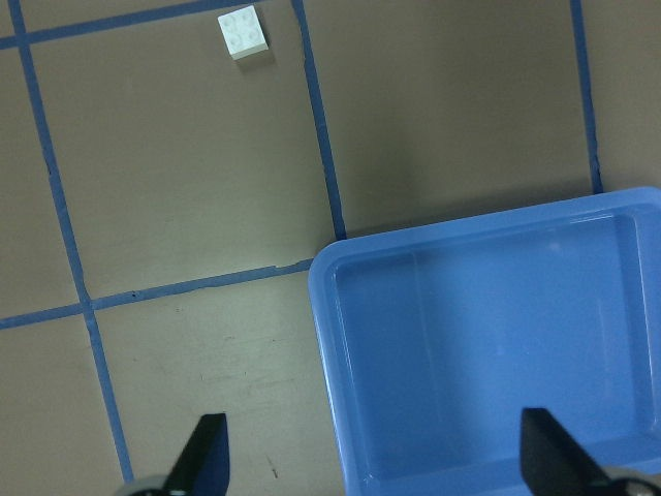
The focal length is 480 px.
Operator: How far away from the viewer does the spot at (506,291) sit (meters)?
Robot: 0.447 meters
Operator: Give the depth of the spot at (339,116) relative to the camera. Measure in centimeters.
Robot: 42.8 centimeters
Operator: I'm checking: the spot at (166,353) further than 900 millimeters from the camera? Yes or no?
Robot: no
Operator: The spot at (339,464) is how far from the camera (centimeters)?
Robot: 46.3 centimeters
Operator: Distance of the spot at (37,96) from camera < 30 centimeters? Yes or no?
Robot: no
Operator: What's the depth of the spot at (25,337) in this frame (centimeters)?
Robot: 44.1 centimeters
